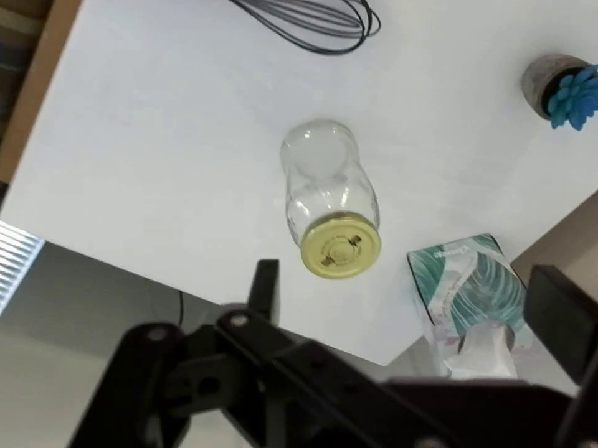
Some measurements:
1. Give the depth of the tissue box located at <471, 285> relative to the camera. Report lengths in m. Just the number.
0.547
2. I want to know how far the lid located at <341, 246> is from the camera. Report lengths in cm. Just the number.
36.4
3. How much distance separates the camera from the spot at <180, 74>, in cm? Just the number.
45.7
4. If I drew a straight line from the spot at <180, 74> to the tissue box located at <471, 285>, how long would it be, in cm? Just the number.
40.6
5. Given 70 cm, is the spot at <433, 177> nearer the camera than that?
yes
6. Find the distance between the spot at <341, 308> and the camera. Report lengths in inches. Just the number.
26.9
